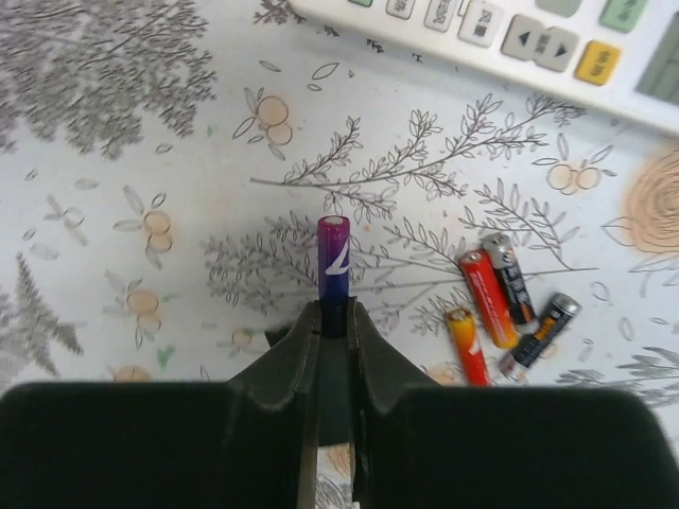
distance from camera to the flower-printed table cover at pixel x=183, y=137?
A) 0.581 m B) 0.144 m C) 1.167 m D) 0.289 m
B
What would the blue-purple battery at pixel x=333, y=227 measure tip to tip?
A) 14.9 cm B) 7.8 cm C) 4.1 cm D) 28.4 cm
C
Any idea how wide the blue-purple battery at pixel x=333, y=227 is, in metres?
0.010 m
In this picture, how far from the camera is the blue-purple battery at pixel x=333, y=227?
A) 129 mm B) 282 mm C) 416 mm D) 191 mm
A
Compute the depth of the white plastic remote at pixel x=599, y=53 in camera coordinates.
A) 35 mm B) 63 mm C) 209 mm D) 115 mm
D
